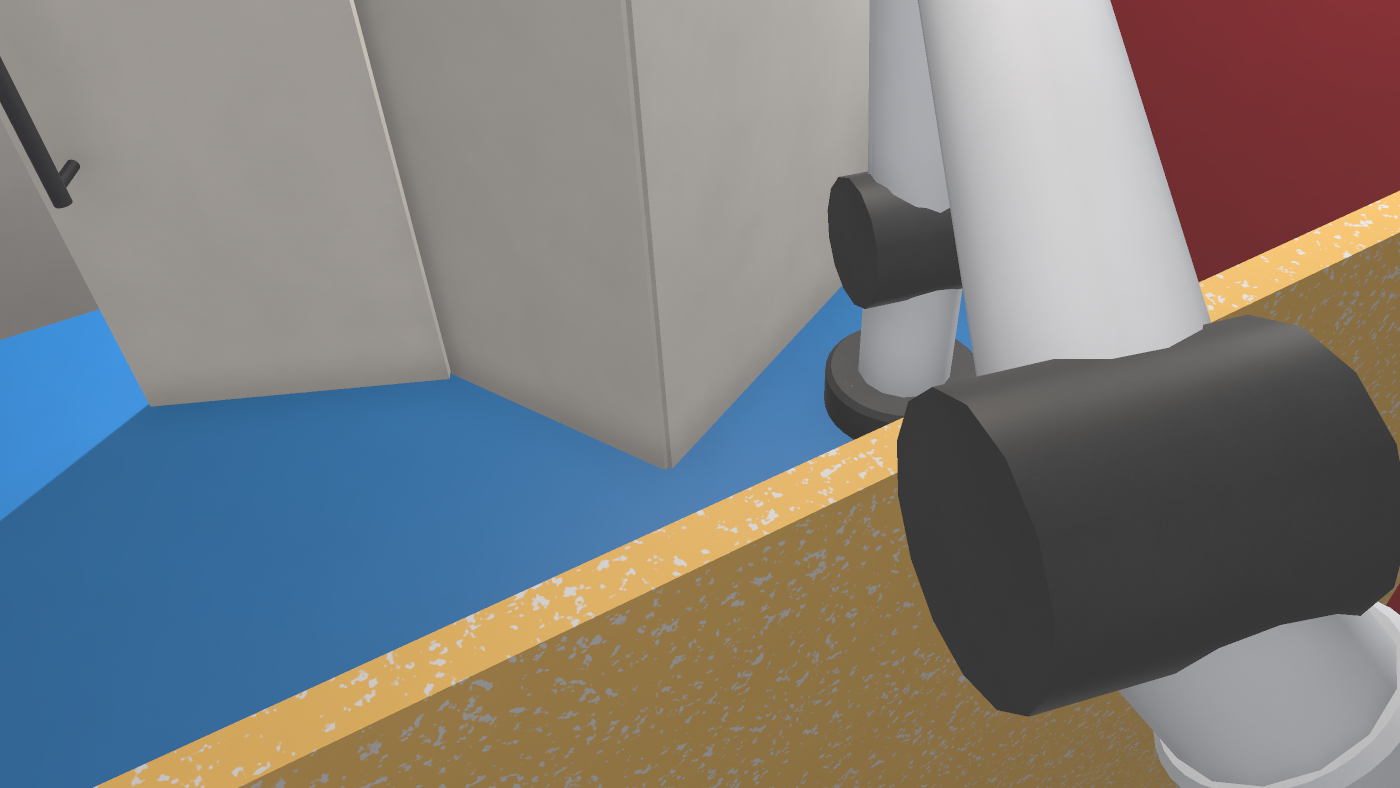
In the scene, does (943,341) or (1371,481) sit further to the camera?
(943,341)

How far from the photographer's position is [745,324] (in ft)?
2.484

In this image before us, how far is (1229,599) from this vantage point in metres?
0.241

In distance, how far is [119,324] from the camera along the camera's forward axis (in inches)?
29.77

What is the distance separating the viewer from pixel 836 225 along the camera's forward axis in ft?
2.267

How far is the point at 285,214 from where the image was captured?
0.711 meters

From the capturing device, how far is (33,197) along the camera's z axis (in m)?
1.137

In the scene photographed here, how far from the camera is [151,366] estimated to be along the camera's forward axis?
783 mm

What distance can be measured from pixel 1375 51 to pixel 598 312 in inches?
30.84

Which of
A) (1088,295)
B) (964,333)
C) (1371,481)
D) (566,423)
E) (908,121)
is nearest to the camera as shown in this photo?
(1371,481)

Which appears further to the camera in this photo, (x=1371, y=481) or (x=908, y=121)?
(x=908, y=121)

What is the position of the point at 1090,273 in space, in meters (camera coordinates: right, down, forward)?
(0.103, -0.032, 0.281)

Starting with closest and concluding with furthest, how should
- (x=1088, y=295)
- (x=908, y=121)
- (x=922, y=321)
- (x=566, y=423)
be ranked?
(x=1088, y=295)
(x=908, y=121)
(x=922, y=321)
(x=566, y=423)

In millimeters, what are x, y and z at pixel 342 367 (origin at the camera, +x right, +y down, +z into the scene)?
(-268, -20, 800)

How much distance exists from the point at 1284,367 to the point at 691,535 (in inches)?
6.69

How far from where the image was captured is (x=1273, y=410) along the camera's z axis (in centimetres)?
24.6

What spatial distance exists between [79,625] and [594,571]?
1.620 ft

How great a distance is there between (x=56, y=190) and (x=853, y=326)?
55.5 centimetres

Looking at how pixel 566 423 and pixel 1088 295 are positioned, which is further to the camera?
pixel 566 423

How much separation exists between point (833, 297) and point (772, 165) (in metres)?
0.194

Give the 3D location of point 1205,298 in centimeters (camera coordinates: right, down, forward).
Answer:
(19.5, -3.7, 41.1)

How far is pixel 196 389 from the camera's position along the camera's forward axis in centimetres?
80.1

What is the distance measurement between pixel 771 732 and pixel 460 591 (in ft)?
1.023
